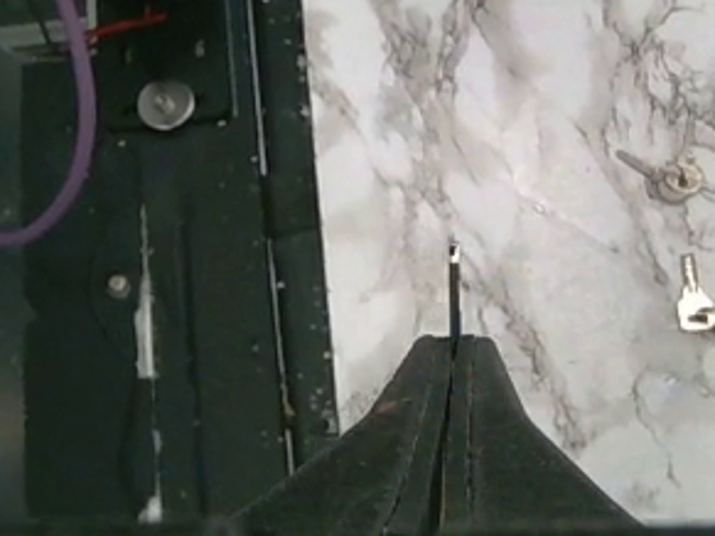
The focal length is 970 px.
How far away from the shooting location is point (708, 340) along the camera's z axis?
47.2cm

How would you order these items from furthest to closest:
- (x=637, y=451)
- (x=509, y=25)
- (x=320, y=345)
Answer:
1. (x=509, y=25)
2. (x=320, y=345)
3. (x=637, y=451)

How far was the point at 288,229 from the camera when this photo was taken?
1.699ft

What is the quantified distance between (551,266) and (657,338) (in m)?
0.065

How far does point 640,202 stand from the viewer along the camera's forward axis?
1.628 feet

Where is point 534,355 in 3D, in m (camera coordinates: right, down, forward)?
(0.089, 0.044, 0.480)

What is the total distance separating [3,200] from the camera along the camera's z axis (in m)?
0.532

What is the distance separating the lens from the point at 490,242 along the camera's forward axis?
499 millimetres

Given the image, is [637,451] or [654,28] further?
[654,28]

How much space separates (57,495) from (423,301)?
19.7 cm

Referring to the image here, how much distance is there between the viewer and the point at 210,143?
532 mm

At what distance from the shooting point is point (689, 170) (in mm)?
497

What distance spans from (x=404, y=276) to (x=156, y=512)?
163mm

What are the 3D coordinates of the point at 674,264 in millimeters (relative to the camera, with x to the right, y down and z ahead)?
(164, -2, 484)

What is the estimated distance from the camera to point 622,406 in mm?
468

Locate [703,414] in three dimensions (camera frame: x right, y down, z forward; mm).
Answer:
(171, 73, 462)

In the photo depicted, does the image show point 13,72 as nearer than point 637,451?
No

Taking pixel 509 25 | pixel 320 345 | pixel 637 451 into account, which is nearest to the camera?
pixel 637 451

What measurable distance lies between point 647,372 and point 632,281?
47 millimetres

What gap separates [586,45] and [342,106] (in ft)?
0.459

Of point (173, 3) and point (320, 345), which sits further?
point (173, 3)

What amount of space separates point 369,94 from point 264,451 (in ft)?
0.643

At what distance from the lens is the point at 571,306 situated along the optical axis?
0.485 metres
